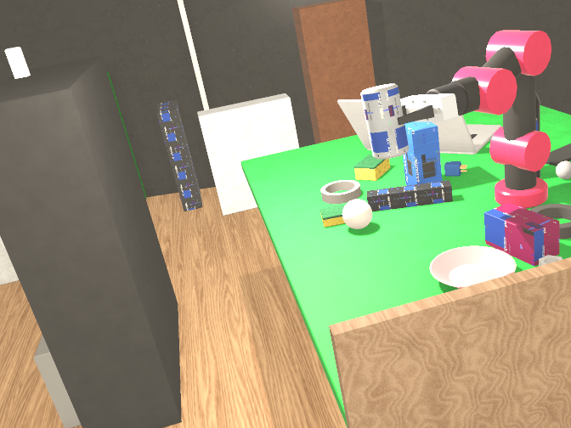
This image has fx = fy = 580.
Query: Compute the depth of the plug at (454, 168) in camera coordinates. Report lengths in m.
Result: About 1.44 m.
Query: For this image, determine the depth of the ball at (357, 214). Report lengths in m.
Result: It's 1.24 m away.
Query: How far is the plug at (454, 168) from the box at (409, 195), in m?
Result: 0.20 m or so.
Query: Estimate how far from the lens the box at (409, 195) is. Report lengths in m.
Result: Its depth is about 1.33 m.
Query: closest to cam between point (453, 153) and point (516, 36)?
Result: The closer one is point (516, 36).
Query: Estimate how far from the lens point (539, 60) is. Report lengths in m.
Result: Approximately 1.11 m.
Query: What's the distance from my viewpoint to point (504, 133), in m?
Result: 1.21 m or so.
Query: what is distance of point (448, 201) to the camera
Report lengths in m.
Result: Roughly 1.32 m.
